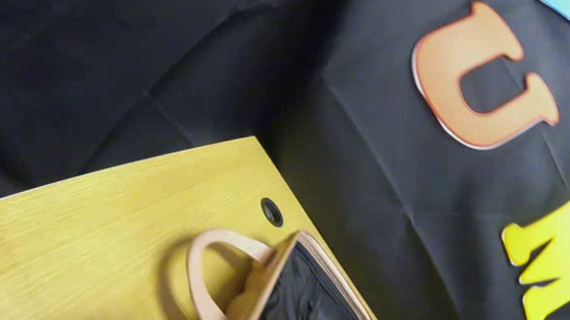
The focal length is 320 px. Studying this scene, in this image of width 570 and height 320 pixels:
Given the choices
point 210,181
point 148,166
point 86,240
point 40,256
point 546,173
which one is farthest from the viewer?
point 546,173

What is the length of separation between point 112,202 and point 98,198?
0.014 m

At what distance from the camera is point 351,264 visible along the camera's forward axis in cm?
57.0

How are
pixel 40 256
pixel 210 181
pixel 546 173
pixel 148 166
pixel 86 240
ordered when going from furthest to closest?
pixel 546 173 > pixel 210 181 > pixel 148 166 > pixel 86 240 > pixel 40 256

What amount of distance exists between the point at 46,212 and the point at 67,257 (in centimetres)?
3.7

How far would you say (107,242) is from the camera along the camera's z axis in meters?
0.191

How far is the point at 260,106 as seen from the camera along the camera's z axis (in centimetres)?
55.3

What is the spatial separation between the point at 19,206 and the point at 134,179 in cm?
11.5

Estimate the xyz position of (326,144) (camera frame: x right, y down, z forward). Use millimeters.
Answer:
(71, -32, 532)

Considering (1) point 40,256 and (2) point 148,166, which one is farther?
(2) point 148,166

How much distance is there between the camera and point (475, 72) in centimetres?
46.0

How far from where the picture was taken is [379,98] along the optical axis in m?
0.497

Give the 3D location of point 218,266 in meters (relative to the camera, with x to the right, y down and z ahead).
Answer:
(-0.064, 0.113, 0.274)

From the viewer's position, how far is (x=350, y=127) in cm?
51.6

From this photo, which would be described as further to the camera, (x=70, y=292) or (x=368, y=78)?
(x=368, y=78)

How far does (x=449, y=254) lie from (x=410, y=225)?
0.110 m

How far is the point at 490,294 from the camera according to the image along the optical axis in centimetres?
50.6

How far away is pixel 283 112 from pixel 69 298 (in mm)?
463

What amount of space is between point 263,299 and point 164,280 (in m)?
0.082

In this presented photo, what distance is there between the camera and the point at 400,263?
544mm

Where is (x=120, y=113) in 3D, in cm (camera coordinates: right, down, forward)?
(-29.3, -10.4, 50.6)

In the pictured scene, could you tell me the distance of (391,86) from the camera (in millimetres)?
489

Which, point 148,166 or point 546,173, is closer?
point 148,166
